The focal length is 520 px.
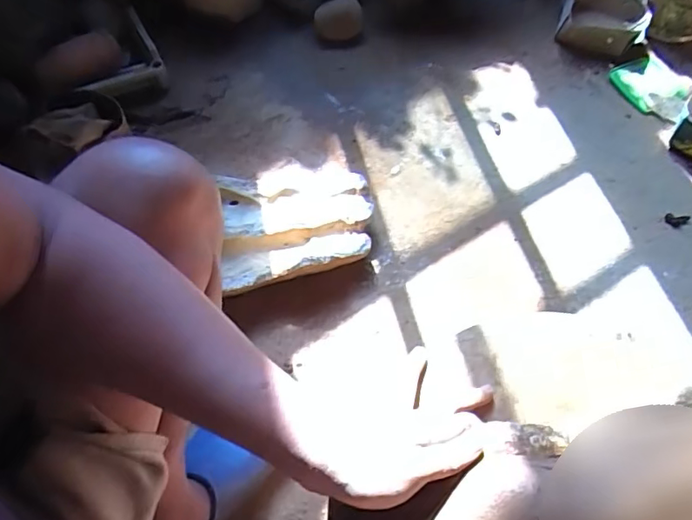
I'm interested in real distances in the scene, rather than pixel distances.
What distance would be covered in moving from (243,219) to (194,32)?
0.619 meters

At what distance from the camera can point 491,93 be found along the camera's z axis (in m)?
1.044

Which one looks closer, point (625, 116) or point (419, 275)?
point (419, 275)

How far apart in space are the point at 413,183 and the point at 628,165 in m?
0.418

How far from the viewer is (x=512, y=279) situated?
853 millimetres

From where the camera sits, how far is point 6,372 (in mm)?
384

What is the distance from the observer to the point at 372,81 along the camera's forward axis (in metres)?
1.103

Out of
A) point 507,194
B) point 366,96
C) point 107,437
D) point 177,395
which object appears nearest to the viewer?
point 177,395

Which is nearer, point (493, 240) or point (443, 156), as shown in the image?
point (493, 240)

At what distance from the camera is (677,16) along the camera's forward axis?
106.3 centimetres

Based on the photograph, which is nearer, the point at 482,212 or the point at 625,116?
the point at 482,212

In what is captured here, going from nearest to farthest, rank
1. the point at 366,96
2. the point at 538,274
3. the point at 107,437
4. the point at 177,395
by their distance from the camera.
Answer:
the point at 177,395
the point at 107,437
the point at 538,274
the point at 366,96

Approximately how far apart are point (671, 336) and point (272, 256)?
64.8 centimetres

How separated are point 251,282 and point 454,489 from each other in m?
0.484

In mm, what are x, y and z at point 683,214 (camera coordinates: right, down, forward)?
(606, -83, 895)

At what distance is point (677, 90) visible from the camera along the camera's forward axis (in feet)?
3.355

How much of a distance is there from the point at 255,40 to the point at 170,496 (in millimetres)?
1014

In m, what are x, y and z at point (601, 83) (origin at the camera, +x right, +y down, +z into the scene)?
(0.557, -0.387, 1.086)

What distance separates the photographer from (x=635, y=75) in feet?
3.496

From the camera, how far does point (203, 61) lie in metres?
1.181

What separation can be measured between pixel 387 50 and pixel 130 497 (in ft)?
3.325

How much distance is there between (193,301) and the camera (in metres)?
0.367

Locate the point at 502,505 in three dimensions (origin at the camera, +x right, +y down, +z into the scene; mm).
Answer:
(111, 172, 371)
